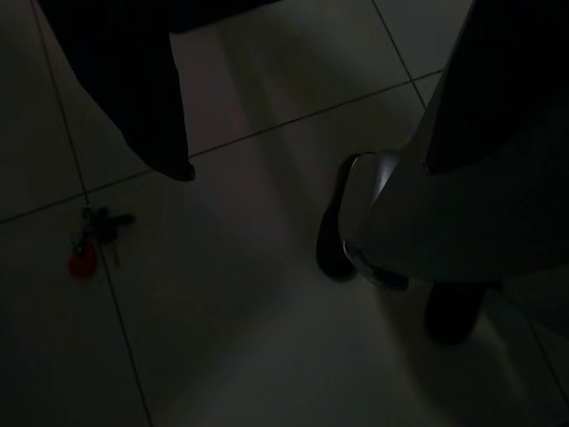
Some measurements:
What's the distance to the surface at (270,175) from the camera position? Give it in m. Maybe 0.550 m.
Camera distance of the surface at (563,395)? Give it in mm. Around 523 mm.
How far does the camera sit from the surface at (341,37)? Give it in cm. About 59.5 cm.
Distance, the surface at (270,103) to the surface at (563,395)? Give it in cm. That's roughly 55.3 cm.
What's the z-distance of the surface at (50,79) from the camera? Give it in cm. Depth: 57.8 cm.
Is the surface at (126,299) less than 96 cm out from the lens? yes
